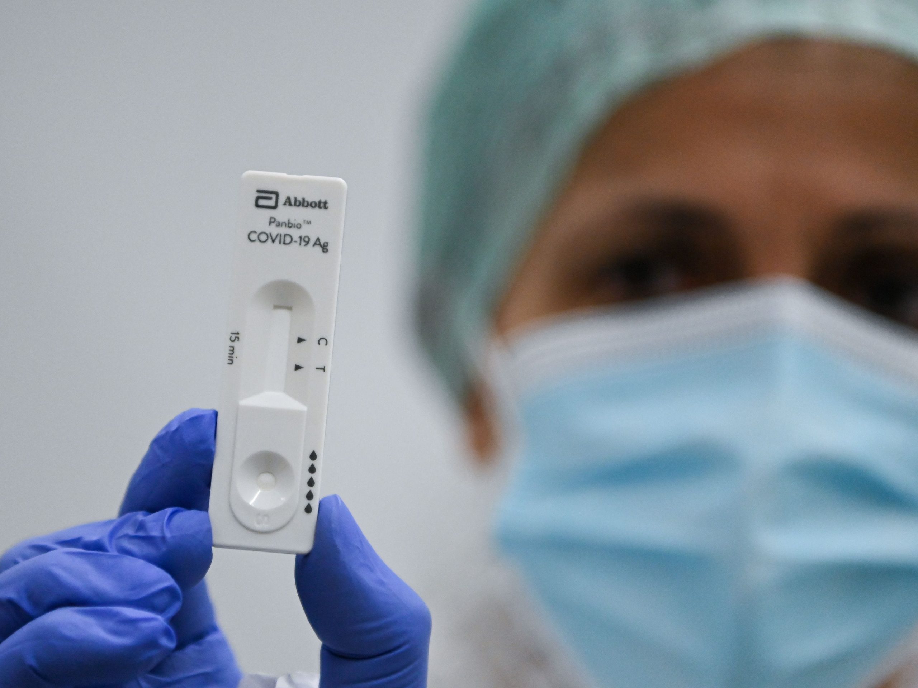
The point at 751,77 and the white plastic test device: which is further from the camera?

The point at 751,77.

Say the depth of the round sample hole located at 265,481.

218 mm.

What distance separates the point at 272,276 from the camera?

218 mm.

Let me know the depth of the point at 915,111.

268 mm.

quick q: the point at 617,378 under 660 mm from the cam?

Yep.

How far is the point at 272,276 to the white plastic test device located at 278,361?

16 mm.

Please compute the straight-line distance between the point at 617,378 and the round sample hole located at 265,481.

91 mm.

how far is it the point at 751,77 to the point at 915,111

38 mm.

